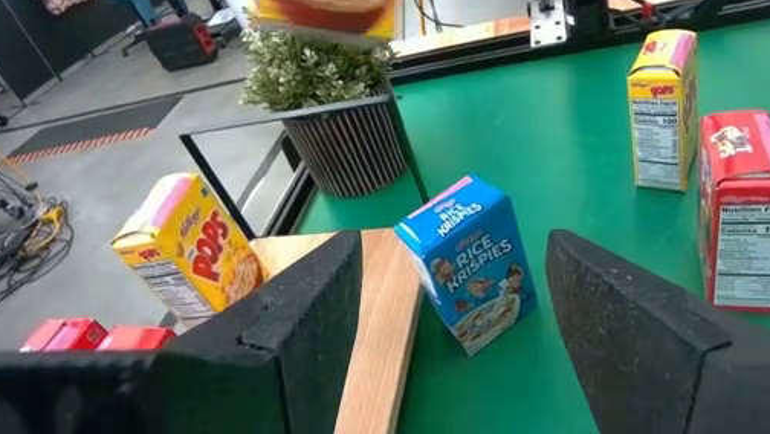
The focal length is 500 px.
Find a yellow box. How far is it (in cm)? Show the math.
Location: (181, 243)
Edge pixels: (144, 280), (230, 217)
Apparent span = √((230 - 144)² + (280 - 217)²) = 107 px
Physical span ≈ 7.9 cm
Distance = focal length × physical span / apparent span = 500 × 7.9 / 107 = 36.9 cm
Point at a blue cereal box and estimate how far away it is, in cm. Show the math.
Location: (459, 233)
Edge pixels: (428, 292), (517, 233)
Apparent span = √((517 - 428)² + (292 - 233)²) = 107 px
Physical span ≈ 7.5 cm
Distance = focal length × physical span / apparent span = 500 × 7.5 / 107 = 35.0 cm
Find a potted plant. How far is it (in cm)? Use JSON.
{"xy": [309, 72], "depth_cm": 49.1}
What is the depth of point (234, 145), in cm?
264.3
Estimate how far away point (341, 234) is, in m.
0.10
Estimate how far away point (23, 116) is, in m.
4.35
